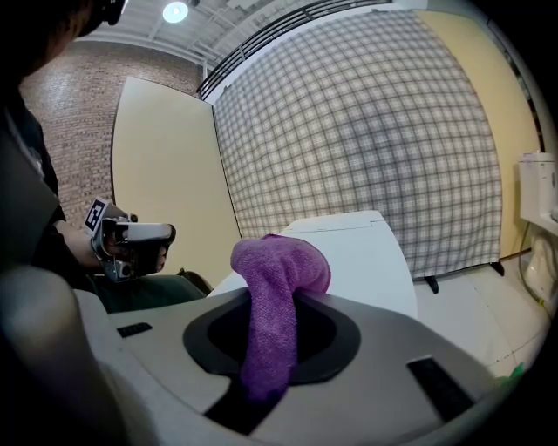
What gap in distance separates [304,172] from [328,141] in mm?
211

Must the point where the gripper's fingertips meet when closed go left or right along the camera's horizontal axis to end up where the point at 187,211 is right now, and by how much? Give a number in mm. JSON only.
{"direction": "left", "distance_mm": 643}

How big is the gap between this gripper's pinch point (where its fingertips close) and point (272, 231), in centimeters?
85.1

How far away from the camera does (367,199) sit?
0.588 meters

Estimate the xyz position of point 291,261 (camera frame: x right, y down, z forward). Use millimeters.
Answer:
(10, 31, 99)

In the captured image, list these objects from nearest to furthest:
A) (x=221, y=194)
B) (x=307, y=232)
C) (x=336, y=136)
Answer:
1. (x=307, y=232)
2. (x=336, y=136)
3. (x=221, y=194)

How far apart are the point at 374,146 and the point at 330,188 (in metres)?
0.313

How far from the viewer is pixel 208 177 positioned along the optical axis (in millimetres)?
1003

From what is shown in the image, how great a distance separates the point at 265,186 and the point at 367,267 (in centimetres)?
80.6

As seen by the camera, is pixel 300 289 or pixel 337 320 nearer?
pixel 337 320

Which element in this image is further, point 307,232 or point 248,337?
point 307,232

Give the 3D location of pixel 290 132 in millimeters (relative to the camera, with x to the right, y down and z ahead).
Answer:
(73, -534, 698)

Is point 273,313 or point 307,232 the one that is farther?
point 307,232

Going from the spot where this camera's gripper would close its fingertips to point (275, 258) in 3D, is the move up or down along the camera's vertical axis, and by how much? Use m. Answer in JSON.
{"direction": "up", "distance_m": 0.026}

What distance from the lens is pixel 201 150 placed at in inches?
37.68

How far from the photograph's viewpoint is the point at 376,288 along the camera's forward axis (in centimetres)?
16.5

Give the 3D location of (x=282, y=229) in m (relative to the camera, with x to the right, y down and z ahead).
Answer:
(0.025, 0.054, 0.923)

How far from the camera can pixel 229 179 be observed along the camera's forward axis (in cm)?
111.6

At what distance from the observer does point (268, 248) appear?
0.337 ft

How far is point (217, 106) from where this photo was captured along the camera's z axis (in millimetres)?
969

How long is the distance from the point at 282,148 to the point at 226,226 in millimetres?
769

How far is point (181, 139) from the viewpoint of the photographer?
31.84 inches

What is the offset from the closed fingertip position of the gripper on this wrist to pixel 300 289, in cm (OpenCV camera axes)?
(2.4, 0.0, -1.1)

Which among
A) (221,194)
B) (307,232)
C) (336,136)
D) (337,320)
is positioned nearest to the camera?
(337,320)

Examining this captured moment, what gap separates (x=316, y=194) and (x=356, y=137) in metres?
0.369

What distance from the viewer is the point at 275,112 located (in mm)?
707

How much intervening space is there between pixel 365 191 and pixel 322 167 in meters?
0.259
